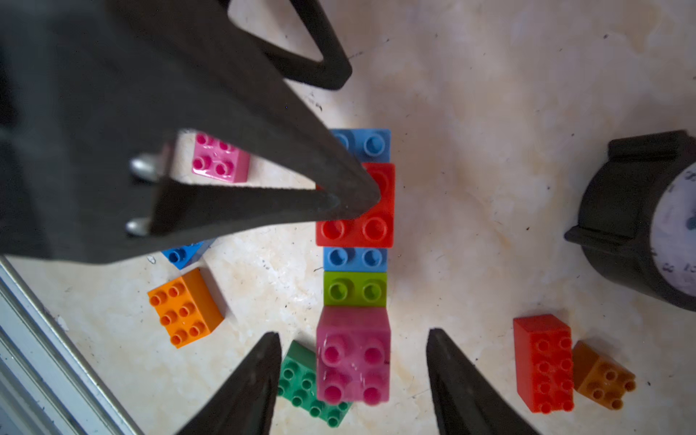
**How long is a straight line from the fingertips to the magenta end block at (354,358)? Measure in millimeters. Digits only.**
6

